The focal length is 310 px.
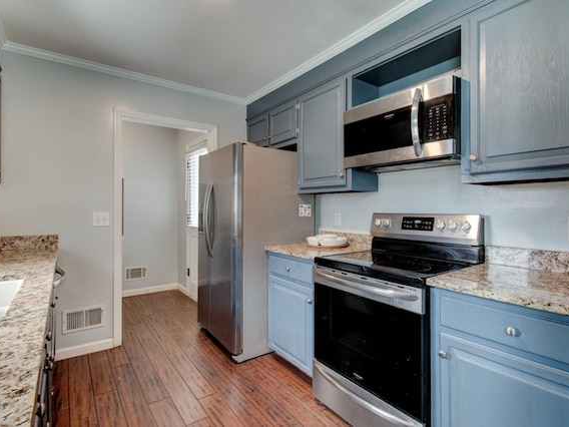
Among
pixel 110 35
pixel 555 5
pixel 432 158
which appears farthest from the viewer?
pixel 110 35

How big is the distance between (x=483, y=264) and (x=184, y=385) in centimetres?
202

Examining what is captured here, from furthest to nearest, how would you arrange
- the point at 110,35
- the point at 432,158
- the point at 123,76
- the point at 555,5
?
the point at 123,76 → the point at 110,35 → the point at 432,158 → the point at 555,5

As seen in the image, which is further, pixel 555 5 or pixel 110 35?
pixel 110 35

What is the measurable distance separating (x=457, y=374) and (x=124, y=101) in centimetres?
305

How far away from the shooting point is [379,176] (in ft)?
7.69

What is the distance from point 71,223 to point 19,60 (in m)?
1.25

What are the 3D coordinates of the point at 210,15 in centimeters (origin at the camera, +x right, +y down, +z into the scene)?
(-45, -122, 194)

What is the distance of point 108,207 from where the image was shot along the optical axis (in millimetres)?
2704

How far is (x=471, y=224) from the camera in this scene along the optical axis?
1717 millimetres

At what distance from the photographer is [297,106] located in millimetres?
2660

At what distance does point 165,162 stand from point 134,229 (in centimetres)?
103

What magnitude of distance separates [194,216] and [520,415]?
3.71 meters

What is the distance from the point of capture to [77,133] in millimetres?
2582

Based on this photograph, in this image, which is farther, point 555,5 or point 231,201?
point 231,201

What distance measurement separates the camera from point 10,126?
2.36m

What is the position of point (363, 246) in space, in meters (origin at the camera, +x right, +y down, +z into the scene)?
(0.61, 0.25, 2.42)

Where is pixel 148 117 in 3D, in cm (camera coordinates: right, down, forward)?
(-122, -87, 288)

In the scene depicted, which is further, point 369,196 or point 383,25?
point 369,196

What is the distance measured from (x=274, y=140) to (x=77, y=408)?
7.89ft

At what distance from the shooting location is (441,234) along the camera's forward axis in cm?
184

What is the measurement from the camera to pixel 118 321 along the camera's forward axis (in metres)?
2.74

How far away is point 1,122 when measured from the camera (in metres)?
2.31
